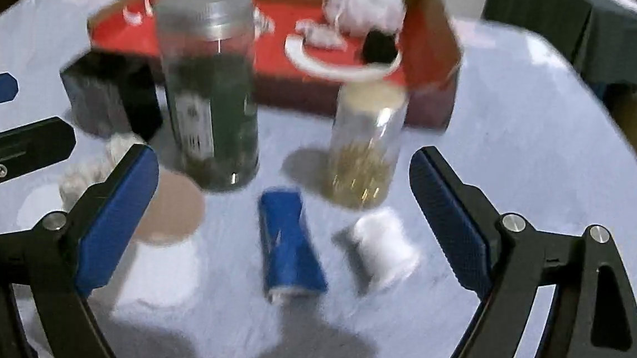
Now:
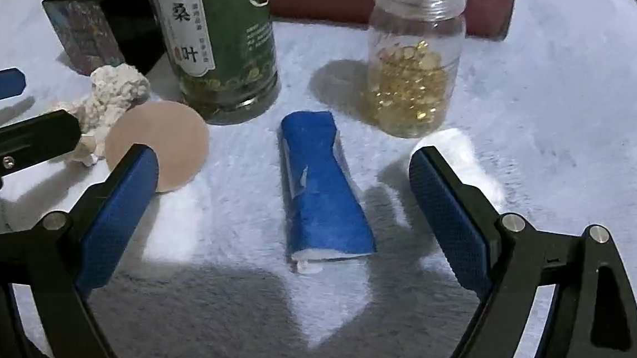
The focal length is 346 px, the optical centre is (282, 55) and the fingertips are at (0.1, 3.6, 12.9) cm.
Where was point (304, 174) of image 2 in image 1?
[278, 234]
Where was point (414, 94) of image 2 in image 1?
[361, 182]
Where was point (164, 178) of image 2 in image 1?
[171, 233]
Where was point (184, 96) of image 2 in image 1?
[185, 168]
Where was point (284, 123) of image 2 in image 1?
[263, 196]
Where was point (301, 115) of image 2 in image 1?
[276, 190]
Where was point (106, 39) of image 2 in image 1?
[118, 112]
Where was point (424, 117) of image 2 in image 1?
[369, 196]
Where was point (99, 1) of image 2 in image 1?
[115, 81]
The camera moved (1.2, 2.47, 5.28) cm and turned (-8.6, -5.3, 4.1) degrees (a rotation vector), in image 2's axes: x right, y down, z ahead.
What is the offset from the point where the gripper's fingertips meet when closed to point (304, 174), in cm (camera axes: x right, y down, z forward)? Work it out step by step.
Match in image 1: (278, 234)
Lens distortion: large, but it has little effect on this depth
Without the rotation = (278, 234) rotated by (8.6, 5.3, -4.1) degrees = (320, 172)
Parallax in x = 320 - 304 = 16 px
Pixels from centre = 320 - 282 = 38 px
Depth = (focal length * move right - pixels from centre * move ahead) / parallax = (346 * 1.2 - 38 * 5.28) / 16 = (415.2 - 200.64) / 16 = 214.56 / 16 = 13.4 cm
Right of the camera: about 0.9 cm
Down from the camera: about 4.8 cm
From the fingertips = (right, down, depth) - fingertips = (0.9, 4.8, 13.4) - (0.1, 3.6, 12.9) = (0.8, 1.2, 0.5) cm
Would the fingertips close on that exact spot? maybe
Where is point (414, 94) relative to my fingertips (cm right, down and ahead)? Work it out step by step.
Match in image 1: (361, 182)
Lens distortion: too large to triangulate
Depth: about 14.1 cm
Right of the camera: about 5.7 cm
Down from the camera: about 1.7 cm
From the fingertips = (right, down, depth) - fingertips = (5.7, 1.7, 14.1) - (0.1, 3.6, 12.9) = (5.6, -1.9, 1.2) cm
Would the fingertips close on that exact spot? no
